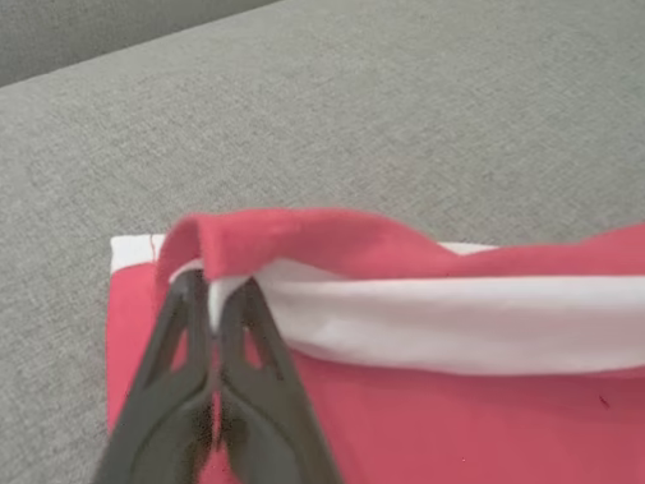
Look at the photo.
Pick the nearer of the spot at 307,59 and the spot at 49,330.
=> the spot at 49,330
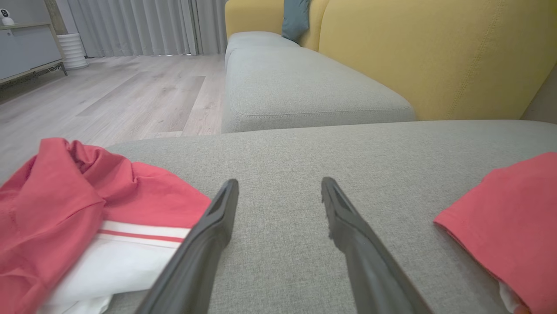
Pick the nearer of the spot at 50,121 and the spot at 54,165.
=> the spot at 54,165
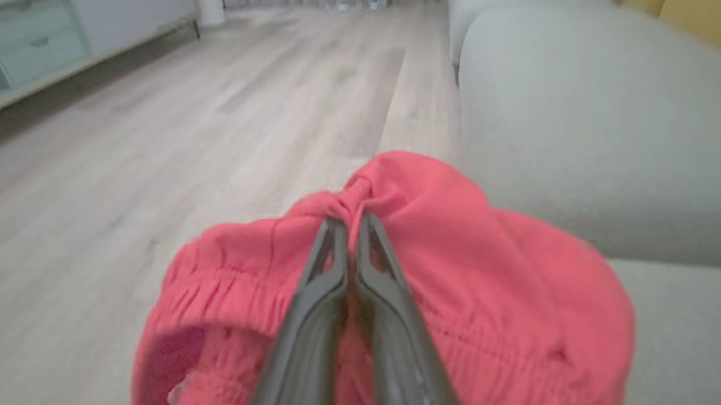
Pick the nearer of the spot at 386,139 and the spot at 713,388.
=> the spot at 713,388
